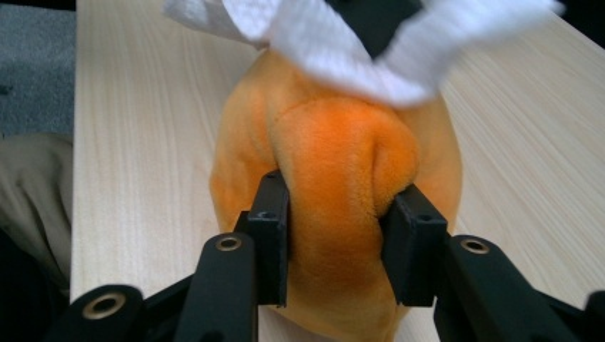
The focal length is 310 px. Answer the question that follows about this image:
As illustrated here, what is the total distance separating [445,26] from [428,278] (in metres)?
0.062

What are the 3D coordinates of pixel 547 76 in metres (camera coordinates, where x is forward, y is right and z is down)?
(0.339, 0.271, -0.106)

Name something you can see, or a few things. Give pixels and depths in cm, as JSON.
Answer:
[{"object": "orange plush", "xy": [343, 185], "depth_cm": 8.1}]

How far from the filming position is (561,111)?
0.304m

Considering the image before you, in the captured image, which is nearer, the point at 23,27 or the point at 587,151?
the point at 587,151

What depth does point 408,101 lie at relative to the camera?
0.271 ft

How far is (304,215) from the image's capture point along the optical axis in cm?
8.5

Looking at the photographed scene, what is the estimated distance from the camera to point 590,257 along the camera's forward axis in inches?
8.34

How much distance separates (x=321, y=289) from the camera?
91 millimetres

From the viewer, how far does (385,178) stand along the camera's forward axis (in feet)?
0.275

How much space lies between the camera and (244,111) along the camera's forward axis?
10.0cm

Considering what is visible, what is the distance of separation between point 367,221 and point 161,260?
12.6 centimetres

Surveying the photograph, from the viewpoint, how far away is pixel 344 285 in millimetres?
90

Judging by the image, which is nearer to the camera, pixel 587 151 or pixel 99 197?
pixel 99 197

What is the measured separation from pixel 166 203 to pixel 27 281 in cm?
12.7

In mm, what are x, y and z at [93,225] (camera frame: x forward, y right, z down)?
(167, -113, 29)

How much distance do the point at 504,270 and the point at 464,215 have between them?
169 mm

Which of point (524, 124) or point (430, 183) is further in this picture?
point (524, 124)
